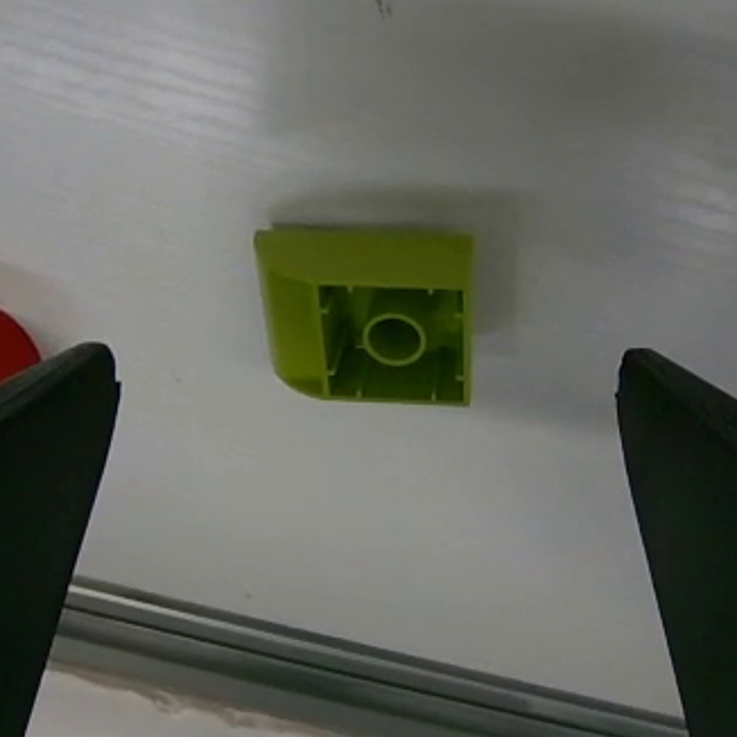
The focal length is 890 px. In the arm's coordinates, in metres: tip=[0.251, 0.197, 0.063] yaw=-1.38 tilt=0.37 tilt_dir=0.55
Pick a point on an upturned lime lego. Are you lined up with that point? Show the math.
Upturned lime lego: at (374, 315)
Where the gripper would land: (392, 263)
Offset right in the picture ≈ -0.003 m
Offset up in the picture ≈ -0.011 m
Picture right, in the arm's axes = (cos(yaw), sin(yaw)) = (cos(-1.38), sin(-1.38)) = (0.190, -0.982)
Picture up, in the arm's axes = (-sin(yaw), cos(yaw)) = (0.982, 0.190)
Move = offset right × picture right + offset up × picture up = -0.003 × (0.190, -0.982) + (-0.011) × (0.982, 0.190) = (-0.011, 0.001) m
Target = tip + move = (0.251, 0.197) + (-0.011, 0.001) = (0.240, 0.198) m
Distance to move = √((-0.011)² + 0.001²) = 0.011 m
Lined up (within 0.02 m)? 0.011 < 0.02, so yes
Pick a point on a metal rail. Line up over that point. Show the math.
Metal rail: at (333, 677)
Where the gripper would land: (392, 263)
Offset right in the picture ≈ -0.022 m
Offset up in the picture ≈ -0.169 m
Picture right, in the arm's axes = (cos(yaw), sin(yaw)) = (cos(-1.38), sin(-1.38)) = (0.190, -0.982)
Picture up, in the arm's axes = (-sin(yaw), cos(yaw)) = (0.982, 0.190)
Move = offset right × picture right + offset up × picture up = -0.022 × (0.190, -0.982) + (-0.169) × (0.982, 0.190) = (-0.170, -0.011) m
Target = tip + move = (0.251, 0.197) + (-0.170, -0.011) = (0.081, 0.186) m
Distance to move = √((-0.170)² + (-0.011)²) = 0.170 m
Lined up before moving (within 0.02 m)? 0.170 ≥ 0.02, so no
